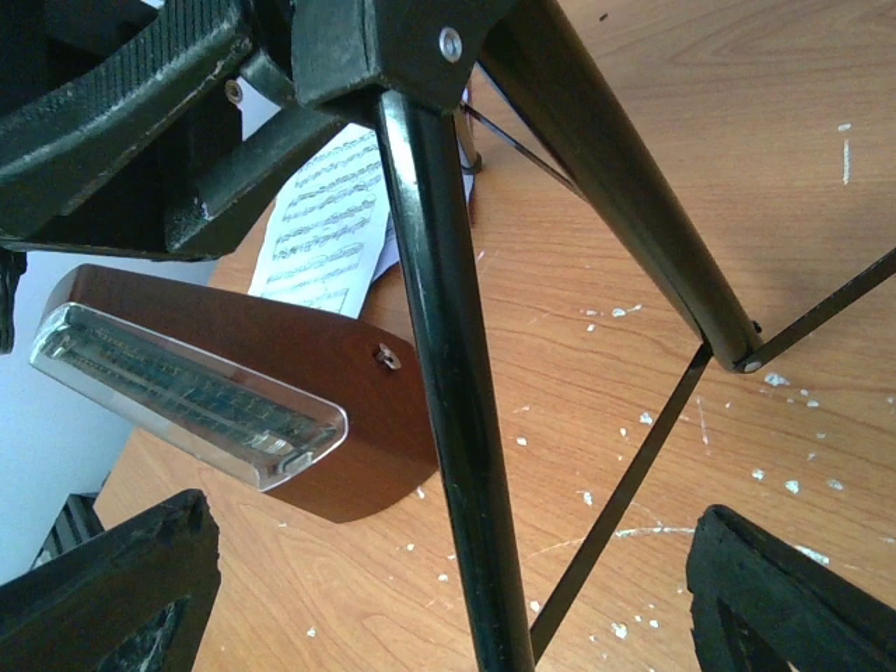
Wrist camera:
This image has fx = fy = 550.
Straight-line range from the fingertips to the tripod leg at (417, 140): 0.065 metres.
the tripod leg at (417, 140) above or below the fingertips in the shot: Above.
